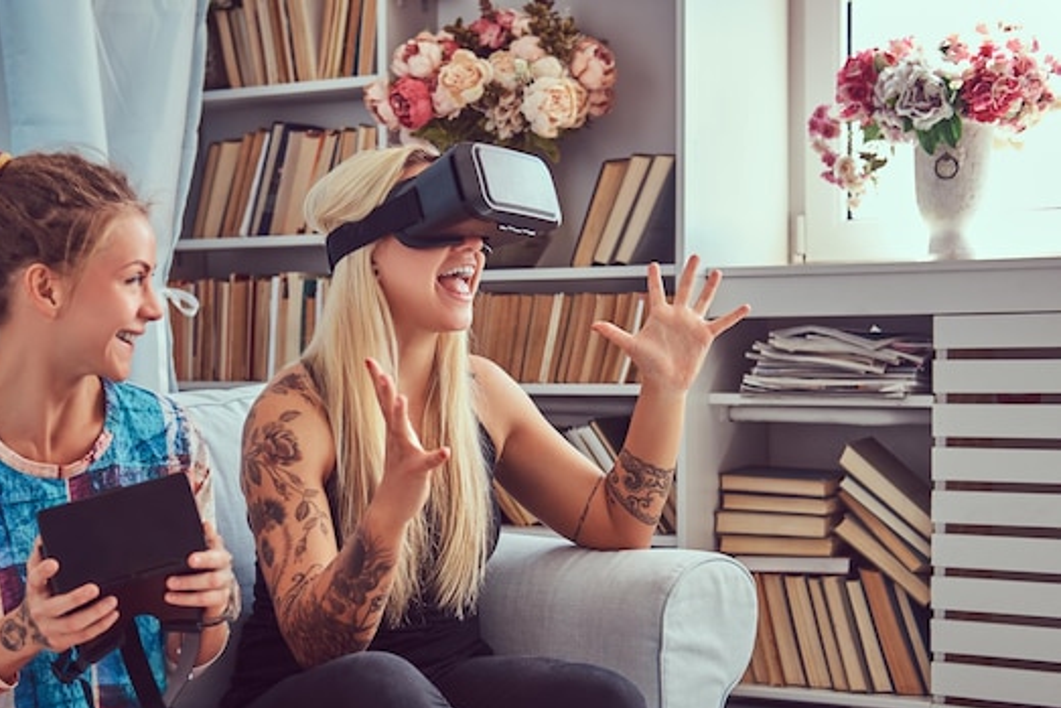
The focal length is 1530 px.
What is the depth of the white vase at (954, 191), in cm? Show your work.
Edges: (965, 122), (940, 260)
Real span ≈ 23.8 cm
Apparent span = √((965 − 940)² + (260 − 122)²) = 140 px
Distance = focal length × real span ÷ apparent span = 1530 × 23.8 ÷ 140 = 260.1 cm
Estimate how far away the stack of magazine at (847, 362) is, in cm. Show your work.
Edges: (745, 355), (929, 361)
Real span ≈ 30.6 cm
Apparent span = √((929 − 745)² + (361 − 355)²) = 184 px
Distance = focal length × real span ÷ apparent span = 1530 × 30.6 ÷ 184 = 254.4 cm
